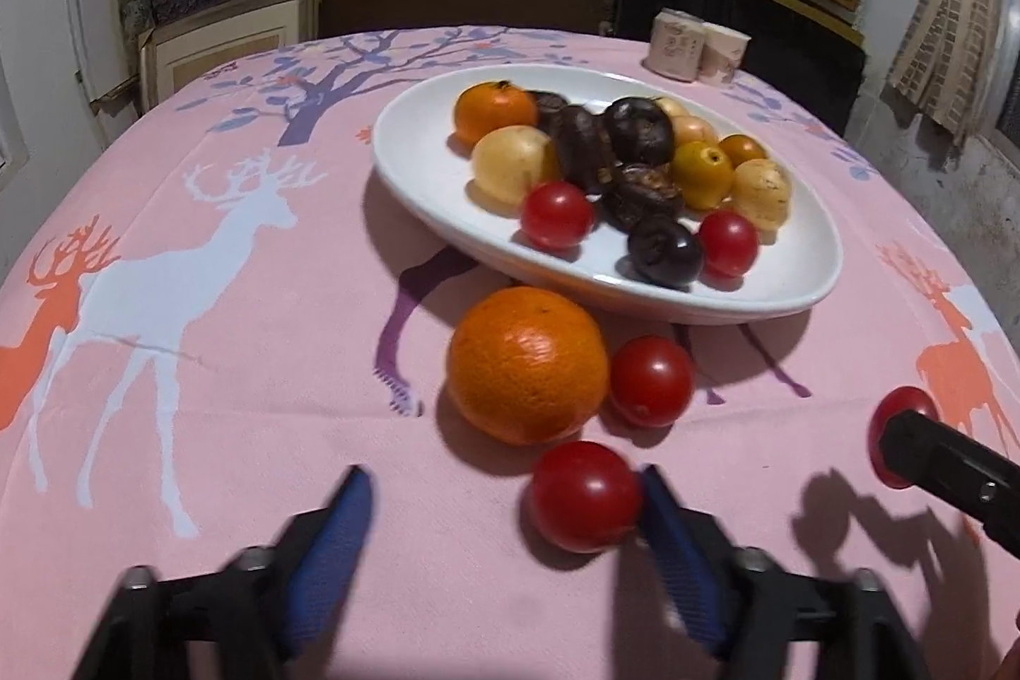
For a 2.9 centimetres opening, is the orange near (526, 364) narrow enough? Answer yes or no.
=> no
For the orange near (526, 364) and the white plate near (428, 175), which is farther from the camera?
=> the white plate
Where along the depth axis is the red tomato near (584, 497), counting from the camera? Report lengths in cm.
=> 10.1 centimetres
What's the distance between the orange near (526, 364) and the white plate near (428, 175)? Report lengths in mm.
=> 136 millimetres
